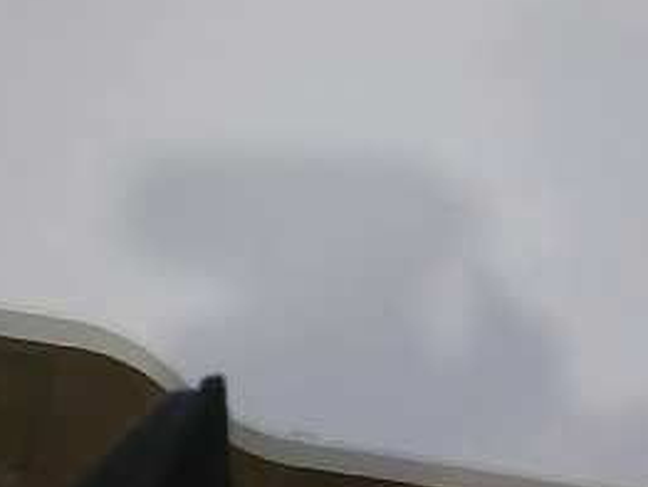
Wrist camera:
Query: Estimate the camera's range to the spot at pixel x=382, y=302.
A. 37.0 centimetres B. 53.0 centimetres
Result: A. 37.0 centimetres
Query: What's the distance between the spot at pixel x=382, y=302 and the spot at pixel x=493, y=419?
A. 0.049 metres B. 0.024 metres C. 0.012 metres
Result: A. 0.049 metres
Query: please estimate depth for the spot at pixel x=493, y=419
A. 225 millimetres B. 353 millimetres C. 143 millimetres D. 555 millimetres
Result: B. 353 millimetres
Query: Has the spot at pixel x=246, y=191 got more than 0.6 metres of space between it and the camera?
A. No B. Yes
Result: A. No
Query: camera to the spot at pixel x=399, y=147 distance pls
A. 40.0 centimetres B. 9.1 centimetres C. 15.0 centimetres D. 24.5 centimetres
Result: A. 40.0 centimetres
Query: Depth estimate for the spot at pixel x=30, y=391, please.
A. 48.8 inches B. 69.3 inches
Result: A. 48.8 inches
